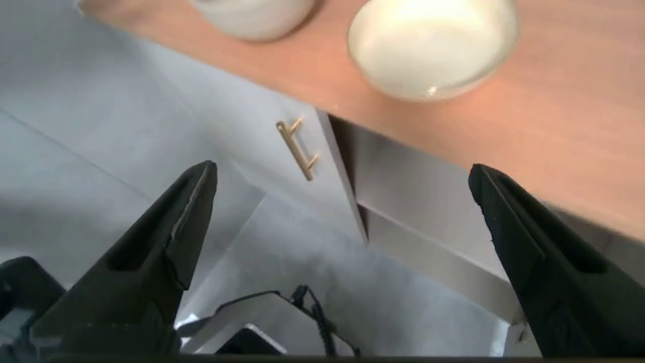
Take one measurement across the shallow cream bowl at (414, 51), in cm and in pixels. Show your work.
Actual size ~ 12.7 cm
Edge pixels: (349, 51), (509, 51)
Size in the image = 509 - 349 = 160 px
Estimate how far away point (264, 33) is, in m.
0.313
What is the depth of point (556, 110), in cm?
24.4
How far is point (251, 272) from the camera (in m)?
1.042
